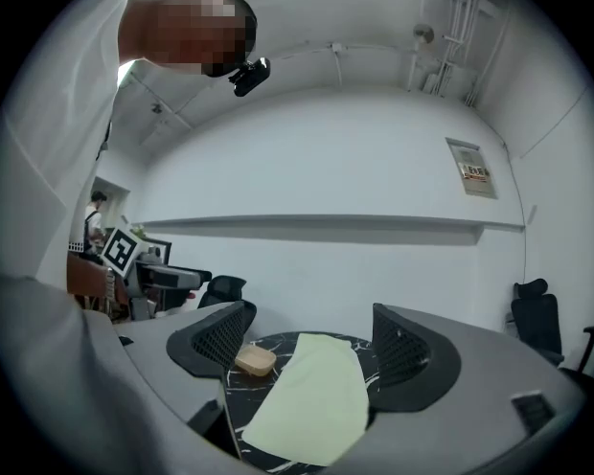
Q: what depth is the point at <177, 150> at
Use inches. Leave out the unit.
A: 72.3
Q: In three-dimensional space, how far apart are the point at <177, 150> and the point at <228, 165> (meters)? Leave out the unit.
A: 1.636
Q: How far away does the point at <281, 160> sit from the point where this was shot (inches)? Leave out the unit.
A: 43.8
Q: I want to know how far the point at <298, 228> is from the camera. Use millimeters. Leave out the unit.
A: 1089
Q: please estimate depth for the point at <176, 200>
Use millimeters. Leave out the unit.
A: 1472
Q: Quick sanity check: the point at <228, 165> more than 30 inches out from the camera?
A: yes
